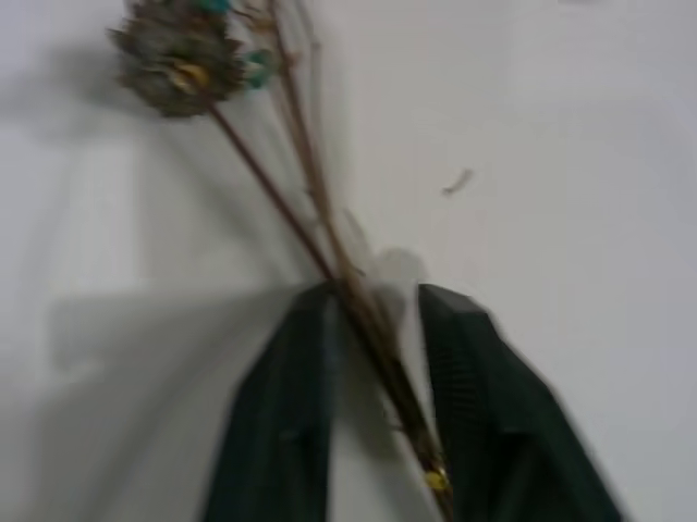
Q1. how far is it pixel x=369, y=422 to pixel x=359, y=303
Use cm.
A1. 2.7 cm

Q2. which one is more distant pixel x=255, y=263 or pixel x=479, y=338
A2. pixel x=255, y=263

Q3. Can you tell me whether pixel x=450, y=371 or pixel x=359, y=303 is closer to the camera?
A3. pixel x=450, y=371

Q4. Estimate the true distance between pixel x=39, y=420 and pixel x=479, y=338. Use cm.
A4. 9.2 cm

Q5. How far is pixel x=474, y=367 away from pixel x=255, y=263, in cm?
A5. 5.6 cm

